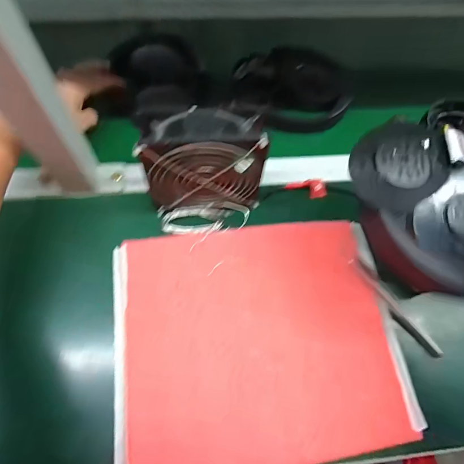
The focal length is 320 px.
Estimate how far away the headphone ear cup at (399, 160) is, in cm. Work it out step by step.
Edge pixels: (348, 166), (450, 166)
Real size ≈ 7.9 cm
Apparent size = 450 − 348 = 102 px
Depth = focal length × real size / apparent size = 320 × 7.9 / 102 = 24.8 cm
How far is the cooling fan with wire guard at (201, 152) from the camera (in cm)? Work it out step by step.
Edge pixels: (134, 152), (267, 152)
Real size ≈ 14.0 cm
Apparent size = 267 − 134 = 133 px
Depth = focal length × real size / apparent size = 320 × 14.0 / 133 = 33.7 cm
